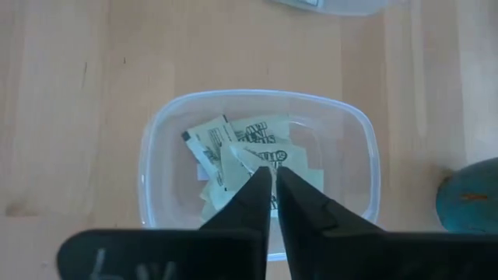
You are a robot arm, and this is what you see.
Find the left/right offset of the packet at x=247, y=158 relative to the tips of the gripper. The lateral shift required before the jaws line up with the packet at x=247, y=158 is 1.2 centimetres to the left.
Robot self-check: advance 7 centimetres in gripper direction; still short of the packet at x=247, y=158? No.
